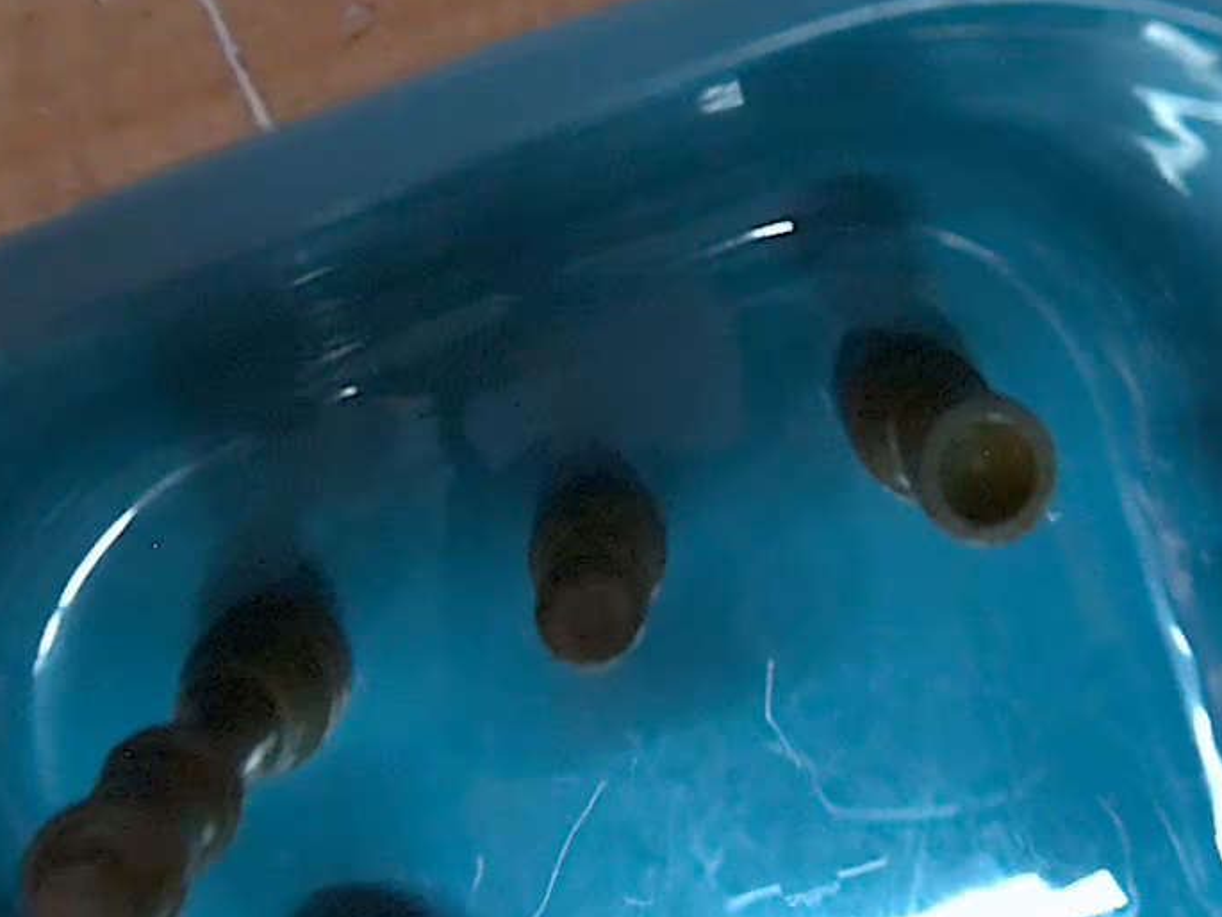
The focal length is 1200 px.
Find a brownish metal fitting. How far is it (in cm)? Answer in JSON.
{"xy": [122, 855], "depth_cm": 9.4}
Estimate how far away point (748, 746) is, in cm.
14.4
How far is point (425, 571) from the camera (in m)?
0.138
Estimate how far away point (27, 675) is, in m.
0.135
